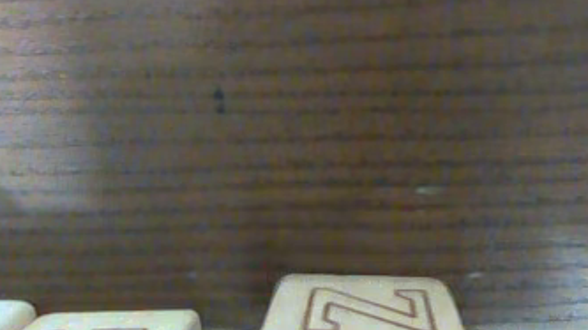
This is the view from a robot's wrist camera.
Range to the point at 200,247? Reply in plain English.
Somewhere near 10.4 centimeters.

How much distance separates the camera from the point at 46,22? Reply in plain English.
Close to 9.9 centimeters.

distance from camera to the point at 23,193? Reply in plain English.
Maybe 10.6 centimeters.

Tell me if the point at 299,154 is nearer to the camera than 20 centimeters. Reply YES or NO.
YES

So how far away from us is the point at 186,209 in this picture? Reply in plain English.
Around 10.3 centimeters.

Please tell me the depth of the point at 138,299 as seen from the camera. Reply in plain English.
The depth is 10.7 centimeters.

